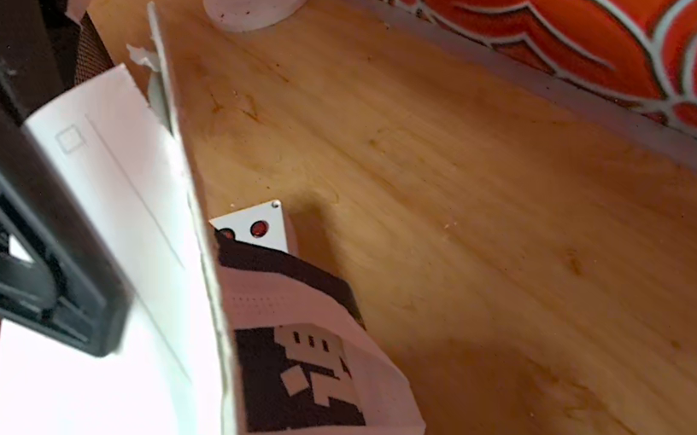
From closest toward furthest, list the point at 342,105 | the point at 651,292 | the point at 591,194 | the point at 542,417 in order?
the point at 542,417, the point at 651,292, the point at 591,194, the point at 342,105

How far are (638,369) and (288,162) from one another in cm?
24.4

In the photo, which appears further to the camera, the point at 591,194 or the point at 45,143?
the point at 591,194

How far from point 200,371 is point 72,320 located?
28 millimetres

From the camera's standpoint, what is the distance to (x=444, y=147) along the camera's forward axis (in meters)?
0.423

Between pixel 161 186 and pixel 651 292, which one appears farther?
pixel 651 292

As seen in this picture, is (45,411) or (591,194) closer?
(45,411)

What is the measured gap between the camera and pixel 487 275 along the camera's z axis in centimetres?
36.8

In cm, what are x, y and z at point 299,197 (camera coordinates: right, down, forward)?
(-3.9, -1.5, 42.1)

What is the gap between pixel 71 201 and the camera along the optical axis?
10.1 cm

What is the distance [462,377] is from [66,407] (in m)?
0.263

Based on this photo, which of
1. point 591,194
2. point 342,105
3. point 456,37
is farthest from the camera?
point 456,37

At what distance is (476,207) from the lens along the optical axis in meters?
0.393

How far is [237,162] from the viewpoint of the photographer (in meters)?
0.450

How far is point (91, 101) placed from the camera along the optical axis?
0.109 meters

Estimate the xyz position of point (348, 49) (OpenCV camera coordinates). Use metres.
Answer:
(-0.003, -0.136, 0.494)

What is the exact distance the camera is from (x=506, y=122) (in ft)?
1.390

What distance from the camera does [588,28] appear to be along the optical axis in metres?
0.410

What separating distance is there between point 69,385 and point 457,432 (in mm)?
253

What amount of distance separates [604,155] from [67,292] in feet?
1.193

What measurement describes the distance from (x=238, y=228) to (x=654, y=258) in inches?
9.32

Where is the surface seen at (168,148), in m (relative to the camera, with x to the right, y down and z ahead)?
(-0.038, -0.013, 0.114)

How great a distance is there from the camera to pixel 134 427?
0.336 feet
